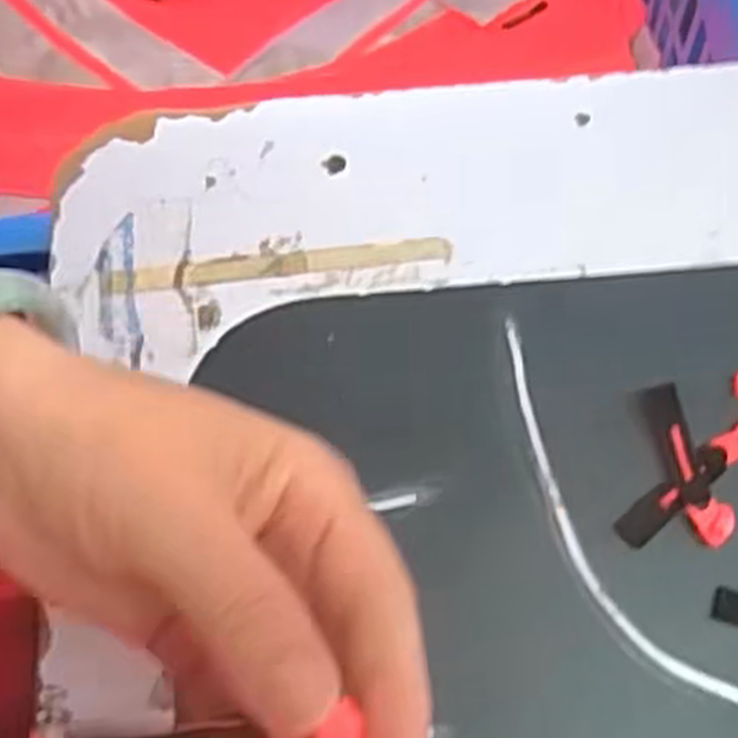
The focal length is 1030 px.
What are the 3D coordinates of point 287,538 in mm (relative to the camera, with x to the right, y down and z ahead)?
(-18, 39, 246)

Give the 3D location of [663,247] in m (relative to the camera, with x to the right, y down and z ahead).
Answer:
(0.118, -0.049, 0.397)

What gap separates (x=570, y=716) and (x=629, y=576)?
0.05 m

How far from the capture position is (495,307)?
1.292ft

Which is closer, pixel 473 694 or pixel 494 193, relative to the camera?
pixel 473 694

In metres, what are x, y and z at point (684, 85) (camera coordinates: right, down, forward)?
(0.133, -0.120, 0.413)

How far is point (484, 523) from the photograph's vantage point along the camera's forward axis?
1.208 ft

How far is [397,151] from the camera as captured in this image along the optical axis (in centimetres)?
41.6

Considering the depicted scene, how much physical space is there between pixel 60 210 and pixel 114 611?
0.20 m

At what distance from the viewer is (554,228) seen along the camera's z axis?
40.0cm

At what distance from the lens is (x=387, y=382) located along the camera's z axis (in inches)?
15.27

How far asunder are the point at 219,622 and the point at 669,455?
0.20 m

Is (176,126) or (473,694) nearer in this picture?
(473,694)

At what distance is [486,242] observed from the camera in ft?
1.31

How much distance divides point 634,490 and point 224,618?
189 mm

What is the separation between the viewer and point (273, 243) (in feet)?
1.34

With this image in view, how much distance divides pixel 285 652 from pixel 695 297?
239 millimetres

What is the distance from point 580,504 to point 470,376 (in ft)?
0.20

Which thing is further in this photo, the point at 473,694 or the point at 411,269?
the point at 411,269

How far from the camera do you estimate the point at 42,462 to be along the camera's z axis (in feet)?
0.81

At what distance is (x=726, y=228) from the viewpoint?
15.56 inches
